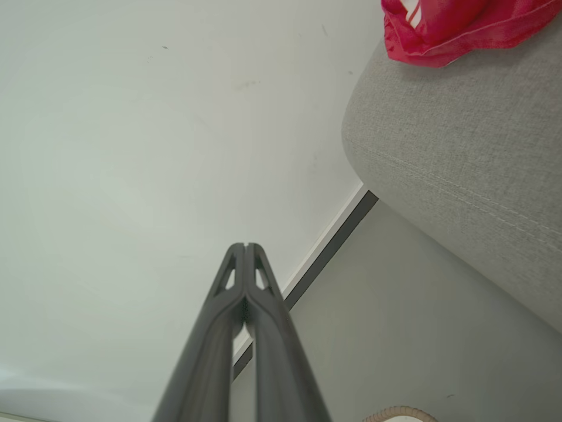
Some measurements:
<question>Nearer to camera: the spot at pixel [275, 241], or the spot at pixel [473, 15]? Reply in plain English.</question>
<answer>The nearer one is the spot at pixel [473, 15].</answer>
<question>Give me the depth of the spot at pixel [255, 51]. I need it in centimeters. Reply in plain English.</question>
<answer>I'd estimate 55.9 centimeters.</answer>
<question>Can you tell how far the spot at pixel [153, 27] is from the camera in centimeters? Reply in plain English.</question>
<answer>Looks like 50.0 centimeters.</answer>
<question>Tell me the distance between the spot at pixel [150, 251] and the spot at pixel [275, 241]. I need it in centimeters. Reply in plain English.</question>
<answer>About 31.9 centimeters apart.</answer>
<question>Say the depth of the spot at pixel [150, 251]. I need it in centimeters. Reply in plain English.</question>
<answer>I'd say 67.6 centimeters.</answer>
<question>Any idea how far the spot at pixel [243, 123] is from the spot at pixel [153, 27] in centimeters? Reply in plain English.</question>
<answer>23.1 centimeters</answer>
